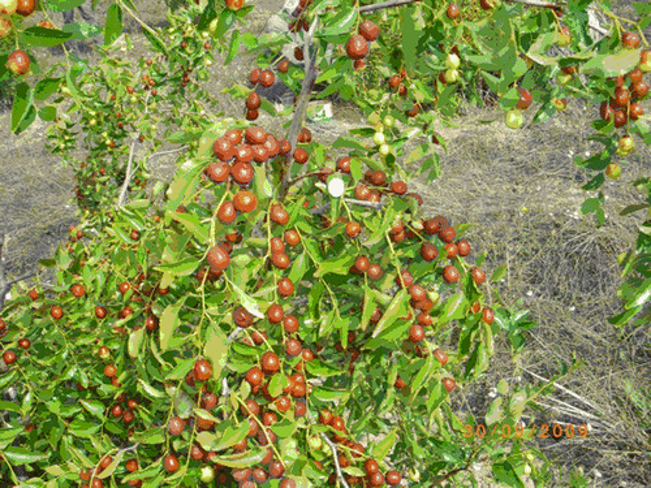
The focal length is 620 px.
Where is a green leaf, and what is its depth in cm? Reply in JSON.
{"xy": [409, 37], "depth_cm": 59.0}
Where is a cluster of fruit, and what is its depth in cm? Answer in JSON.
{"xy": [362, 43], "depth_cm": 61.0}
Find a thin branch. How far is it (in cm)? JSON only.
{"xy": [301, 103], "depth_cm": 69.6}
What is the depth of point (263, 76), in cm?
76.4
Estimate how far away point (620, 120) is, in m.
0.675
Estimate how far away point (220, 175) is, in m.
0.611
